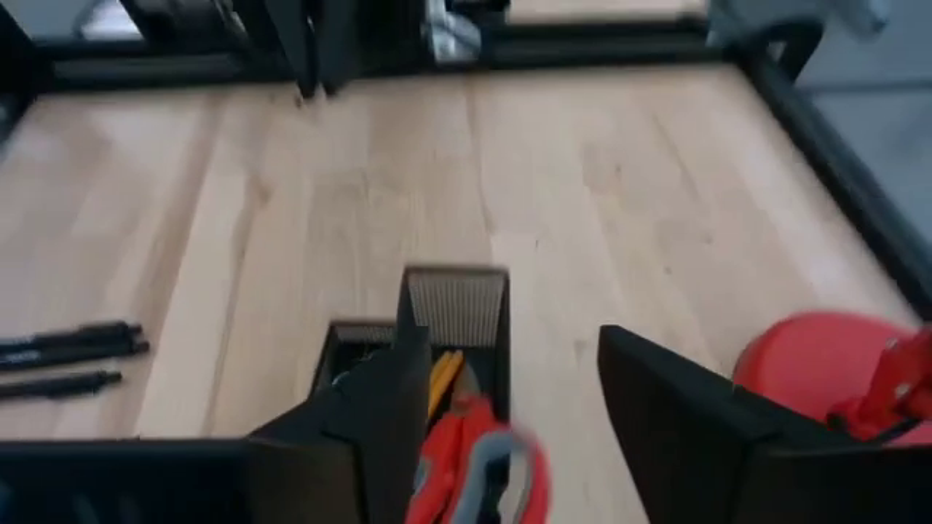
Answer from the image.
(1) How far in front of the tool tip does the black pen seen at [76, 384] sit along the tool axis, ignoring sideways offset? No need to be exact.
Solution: About 15 cm along the axis.
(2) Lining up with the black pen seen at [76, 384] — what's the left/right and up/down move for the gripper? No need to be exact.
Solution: The move is 26 cm to the left and 12 cm down.
